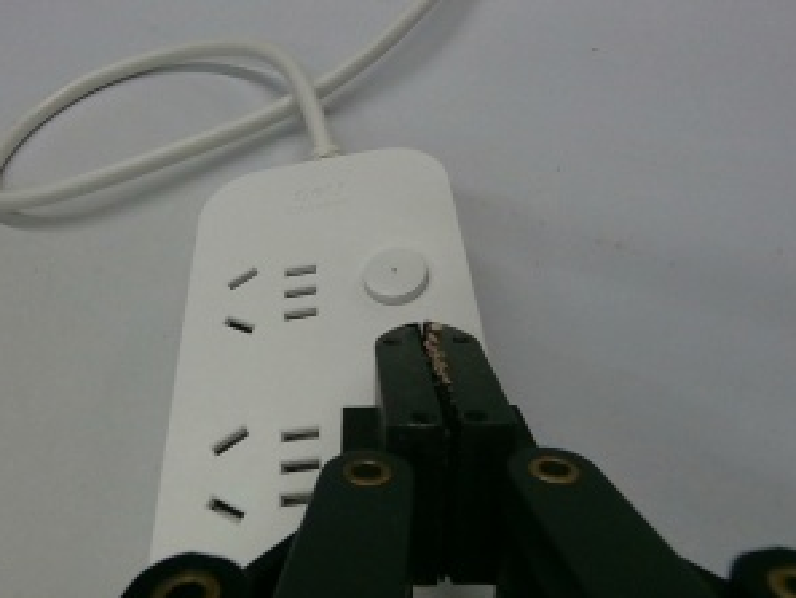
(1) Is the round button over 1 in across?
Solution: no
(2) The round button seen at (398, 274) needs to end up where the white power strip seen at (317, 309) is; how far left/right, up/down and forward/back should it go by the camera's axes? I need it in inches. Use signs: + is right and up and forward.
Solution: -0.7, -0.3, 0.1
